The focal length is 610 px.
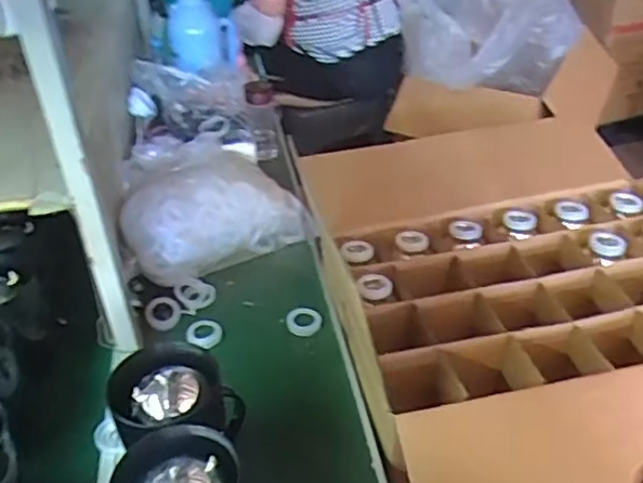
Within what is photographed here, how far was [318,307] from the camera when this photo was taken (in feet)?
3.342

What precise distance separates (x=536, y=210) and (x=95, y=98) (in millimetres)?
780

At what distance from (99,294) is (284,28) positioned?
0.702 m

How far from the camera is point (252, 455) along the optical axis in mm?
826

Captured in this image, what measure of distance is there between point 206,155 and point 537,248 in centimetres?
59.7

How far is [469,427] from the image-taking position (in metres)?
0.777

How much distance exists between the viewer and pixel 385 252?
1088 millimetres

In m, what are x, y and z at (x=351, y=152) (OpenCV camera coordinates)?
(0.067, -0.201, 1.383)

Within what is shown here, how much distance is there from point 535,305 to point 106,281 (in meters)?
0.661

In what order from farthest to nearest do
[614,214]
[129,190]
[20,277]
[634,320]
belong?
[614,214], [129,190], [634,320], [20,277]

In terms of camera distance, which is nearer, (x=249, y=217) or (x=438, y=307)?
(x=438, y=307)

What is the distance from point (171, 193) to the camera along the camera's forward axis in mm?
990

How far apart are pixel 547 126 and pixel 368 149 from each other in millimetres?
413

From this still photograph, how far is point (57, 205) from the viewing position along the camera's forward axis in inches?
27.59

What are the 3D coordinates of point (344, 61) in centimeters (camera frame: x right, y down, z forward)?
(5.4, -41.7, 142.2)

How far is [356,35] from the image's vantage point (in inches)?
52.32

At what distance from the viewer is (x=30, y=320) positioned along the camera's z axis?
2.720ft

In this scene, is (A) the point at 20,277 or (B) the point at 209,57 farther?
(B) the point at 209,57

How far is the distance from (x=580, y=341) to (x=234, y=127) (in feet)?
2.167

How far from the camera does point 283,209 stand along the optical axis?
1095mm

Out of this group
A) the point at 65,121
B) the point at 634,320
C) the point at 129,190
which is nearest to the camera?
the point at 65,121

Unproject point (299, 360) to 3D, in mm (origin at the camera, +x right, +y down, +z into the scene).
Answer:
(-35, 187, 968)
